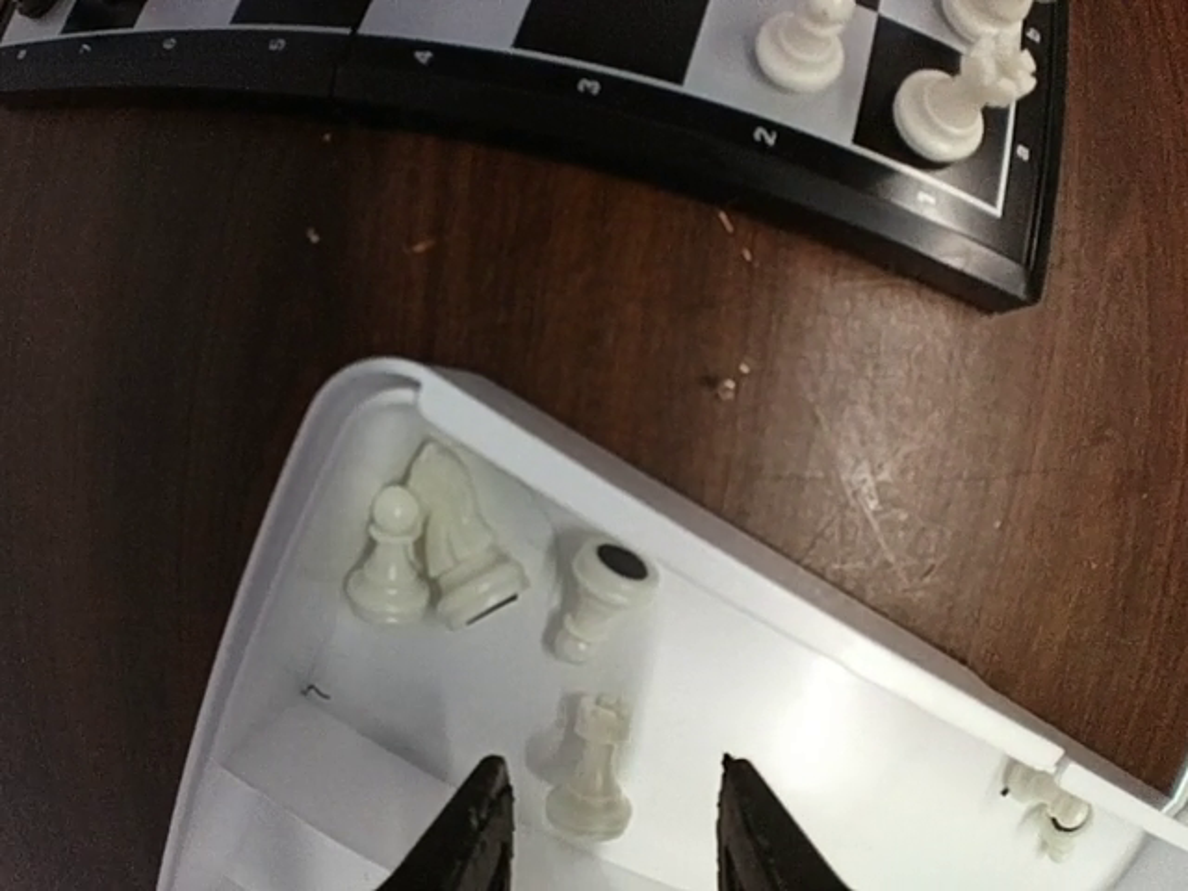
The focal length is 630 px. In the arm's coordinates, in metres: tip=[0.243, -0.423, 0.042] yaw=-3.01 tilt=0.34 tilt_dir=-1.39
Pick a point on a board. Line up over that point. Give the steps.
Board: at (654, 91)
Spot straight below the gripper: (620, 710)
Error right in the picture ≈ 0.006 m
Error up in the picture ≈ 0.117 m
Picture right, in the arm's axes = (cos(yaw), sin(yaw)) = (cos(-3.01), sin(-3.01)) = (-0.991, -0.131)
Picture up, in the arm's axes = (-sin(yaw), cos(yaw)) = (0.131, -0.991)
Move = error right · picture right + error up · picture up = 0.006 · (-0.991, -0.131) + 0.117 · (0.131, -0.991) = (0.009, -0.117) m
Goal = tip + move = (0.243, -0.423) + (0.009, -0.117) = (0.252, -0.540) m
Distance to move = √(0.009² + (-0.117)²) = 0.117 m
Lined up already (within 0.02 m)? 0.117 ≥ 0.02, so no
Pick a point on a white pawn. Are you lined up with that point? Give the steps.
White pawn: at (799, 45)
Spot straight below the gripper: (620, 710)
Error right in the picture ≈ 0.031 m
Error up in the picture ≈ 0.125 m
Picture right, in the arm's axes = (cos(yaw), sin(yaw)) = (cos(-3.01), sin(-3.01)) = (-0.991, -0.131)
Picture up, in the arm's axes = (-sin(yaw), cos(yaw)) = (0.131, -0.991)
Move = error right · picture right + error up · picture up = 0.031 · (-0.991, -0.131) + 0.125 · (0.131, -0.991) = (-0.014, -0.128) m
Goal = tip + move = (0.243, -0.423) + (-0.014, -0.128) = (0.229, -0.551) m
Distance to move = √((-0.014)² + (-0.128)²) = 0.129 m
Lined up (within 0.02 m)? 0.129 ≥ 0.02, so no
